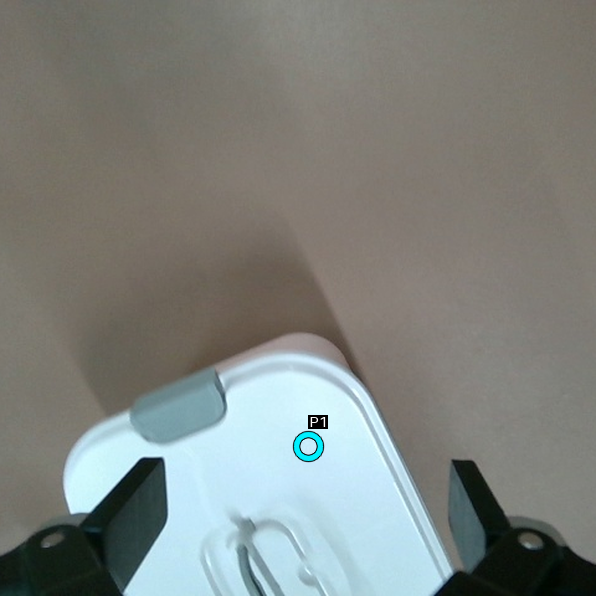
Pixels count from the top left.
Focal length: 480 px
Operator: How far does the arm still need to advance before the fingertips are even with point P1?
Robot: 15.5 centimetres
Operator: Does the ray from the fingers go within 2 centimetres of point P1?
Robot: nope
